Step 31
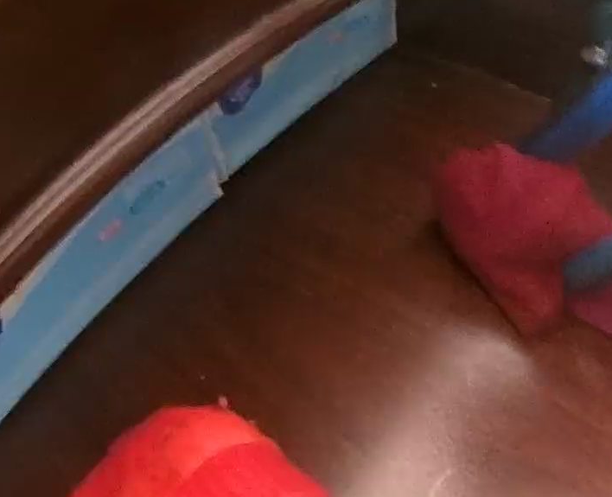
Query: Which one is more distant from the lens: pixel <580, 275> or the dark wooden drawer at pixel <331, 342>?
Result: the dark wooden drawer at pixel <331, 342>
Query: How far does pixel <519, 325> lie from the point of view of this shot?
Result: 5.8 in
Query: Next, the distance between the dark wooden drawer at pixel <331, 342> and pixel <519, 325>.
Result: 2.3 in
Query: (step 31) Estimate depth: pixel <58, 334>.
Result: 6.0 in
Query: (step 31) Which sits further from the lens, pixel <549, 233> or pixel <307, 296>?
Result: pixel <307, 296>
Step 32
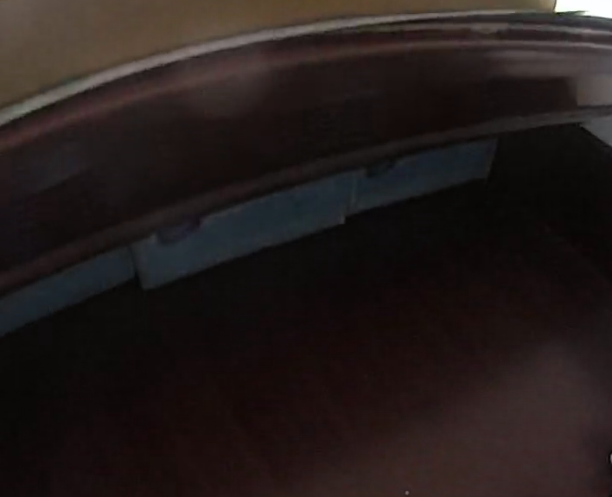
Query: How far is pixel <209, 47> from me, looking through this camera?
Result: 5.3 in
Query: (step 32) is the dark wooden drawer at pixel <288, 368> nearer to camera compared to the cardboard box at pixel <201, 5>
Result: no
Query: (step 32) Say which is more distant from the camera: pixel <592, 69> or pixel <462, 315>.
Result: pixel <462, 315>
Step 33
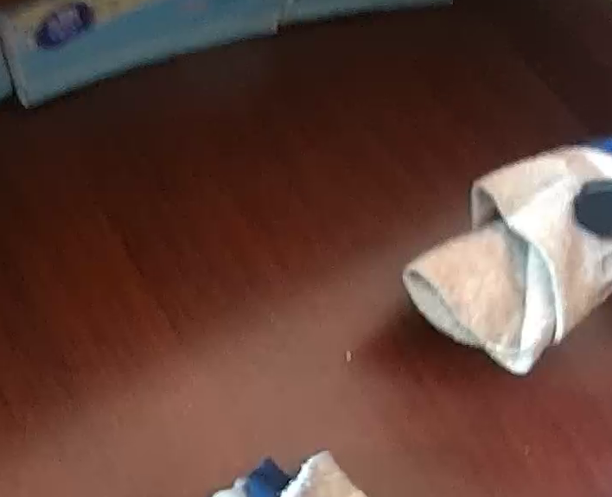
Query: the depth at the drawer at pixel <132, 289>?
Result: 6.8 in
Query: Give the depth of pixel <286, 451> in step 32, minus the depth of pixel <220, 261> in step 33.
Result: 1.5 in
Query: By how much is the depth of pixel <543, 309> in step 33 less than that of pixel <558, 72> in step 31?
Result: 1.9 in
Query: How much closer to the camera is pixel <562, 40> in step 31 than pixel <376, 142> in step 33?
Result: 2.0 in
